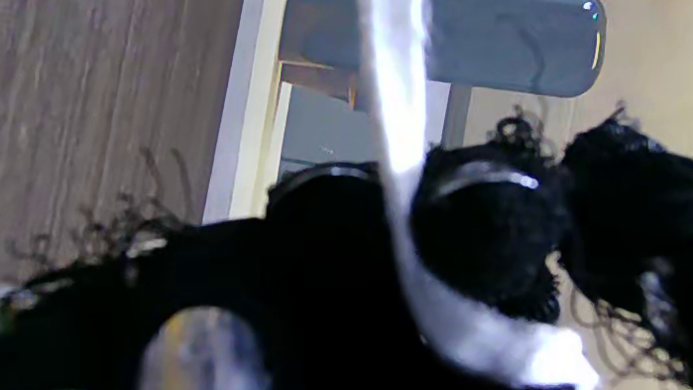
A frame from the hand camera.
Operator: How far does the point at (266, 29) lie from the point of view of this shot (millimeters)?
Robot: 445 millimeters
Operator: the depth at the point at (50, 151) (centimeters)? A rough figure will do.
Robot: 25 centimeters
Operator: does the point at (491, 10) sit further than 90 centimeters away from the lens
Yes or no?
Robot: no
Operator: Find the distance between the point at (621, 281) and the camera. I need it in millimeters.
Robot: 68 millimeters
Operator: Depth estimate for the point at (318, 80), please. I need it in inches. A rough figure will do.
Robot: 18 inches
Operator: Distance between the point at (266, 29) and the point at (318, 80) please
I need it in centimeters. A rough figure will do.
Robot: 6 centimeters
